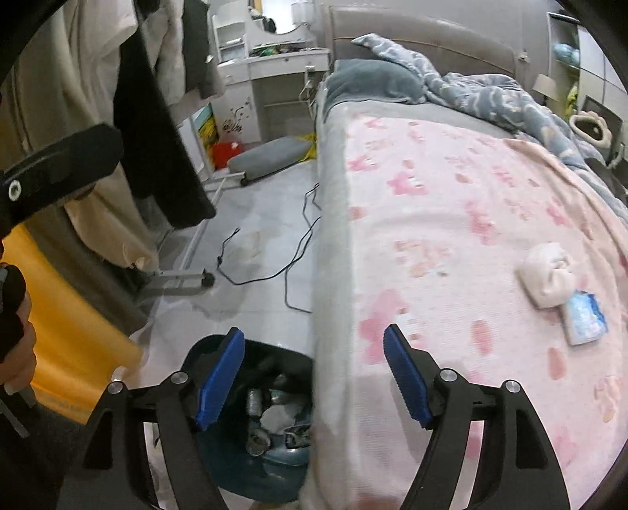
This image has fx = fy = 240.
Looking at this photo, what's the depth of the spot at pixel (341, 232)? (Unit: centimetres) 27.5 cm
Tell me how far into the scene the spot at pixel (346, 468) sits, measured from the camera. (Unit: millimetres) 109 mm
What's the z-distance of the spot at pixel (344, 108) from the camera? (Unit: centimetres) 64.6 cm
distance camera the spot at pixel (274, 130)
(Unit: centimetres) 159.1 cm
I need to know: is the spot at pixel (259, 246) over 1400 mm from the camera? no
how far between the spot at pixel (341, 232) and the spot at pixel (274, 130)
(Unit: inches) 65.5 in
